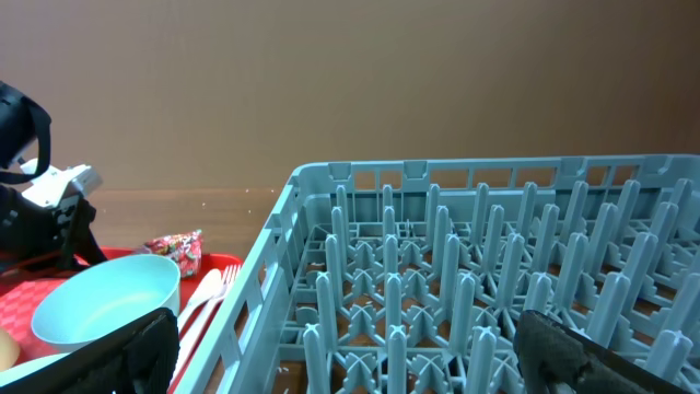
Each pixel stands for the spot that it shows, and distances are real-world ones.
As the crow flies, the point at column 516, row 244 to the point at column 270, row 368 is 23.0 centimetres.
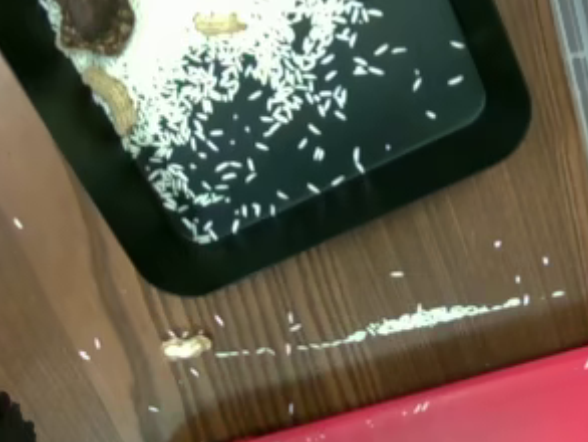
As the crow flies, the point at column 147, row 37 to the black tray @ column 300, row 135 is 8.3 centimetres.
